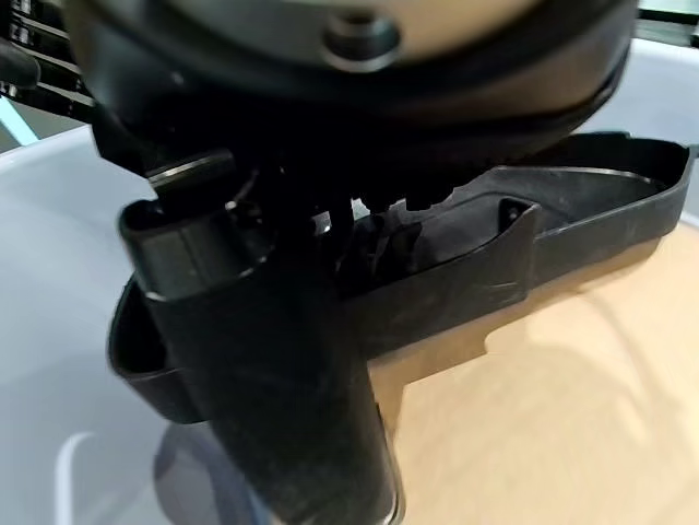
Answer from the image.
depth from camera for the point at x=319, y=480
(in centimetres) about 9.1 cm
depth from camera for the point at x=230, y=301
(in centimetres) about 6.4 cm
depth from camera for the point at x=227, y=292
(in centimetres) about 6.3 cm
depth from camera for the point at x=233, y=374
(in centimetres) about 6.8 cm
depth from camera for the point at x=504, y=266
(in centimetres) about 11.8 cm
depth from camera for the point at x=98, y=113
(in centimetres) about 9.4 cm
